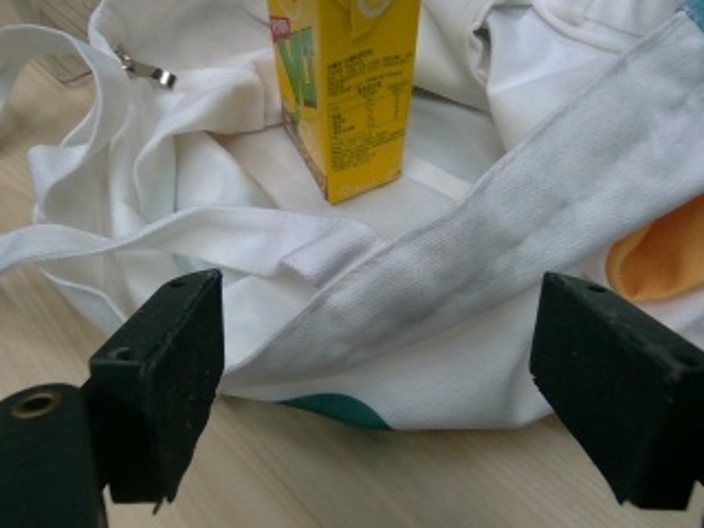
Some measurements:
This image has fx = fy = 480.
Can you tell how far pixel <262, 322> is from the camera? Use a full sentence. Pixel <262, 322> has a depth from the camera of 6.1 in.
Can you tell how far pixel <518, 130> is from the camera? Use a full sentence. Pixel <518, 130> has a depth from the camera of 8.6 in.
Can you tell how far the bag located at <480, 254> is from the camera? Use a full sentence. The bag located at <480, 254> has a depth from the camera of 5.3 in.
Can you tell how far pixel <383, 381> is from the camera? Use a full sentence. Pixel <383, 381> has a depth from the camera of 6.1 in.
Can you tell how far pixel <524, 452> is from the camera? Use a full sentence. Pixel <524, 452> has a depth from the camera of 6.9 in.
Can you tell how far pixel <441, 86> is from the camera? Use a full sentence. Pixel <441, 86> has a depth from the camera of 10.6 in.
